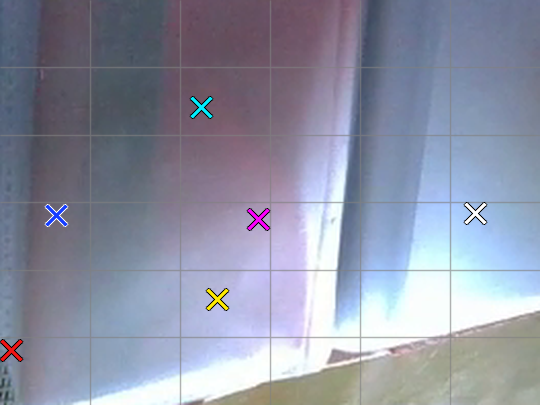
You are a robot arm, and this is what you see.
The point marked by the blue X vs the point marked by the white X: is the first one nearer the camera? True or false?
true

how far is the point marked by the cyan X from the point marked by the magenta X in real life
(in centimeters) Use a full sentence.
Taking depth into account, the point marked by the magenta X and the point marked by the cyan X are 2.3 cm apart.

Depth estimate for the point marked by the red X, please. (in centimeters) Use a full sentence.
Seen from the camera, the point marked by the red X lies at a depth of 12.3 cm.

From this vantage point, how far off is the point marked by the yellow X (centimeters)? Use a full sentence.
Looking through the camera, the point marked by the yellow X is about 13.8 cm away.

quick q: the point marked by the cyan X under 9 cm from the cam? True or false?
false

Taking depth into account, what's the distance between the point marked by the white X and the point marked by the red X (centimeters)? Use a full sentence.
Measured point to point, the point marked by the white X and the point marked by the red X are 8.9 cm apart.

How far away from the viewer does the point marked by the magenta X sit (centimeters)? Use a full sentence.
The distance from the camera to the point marked by the magenta X is 13.7 cm.

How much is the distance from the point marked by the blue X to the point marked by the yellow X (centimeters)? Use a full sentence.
Measured in 3D, the distance from the point marked by the blue X to the point marked by the yellow X is 3.2 cm.

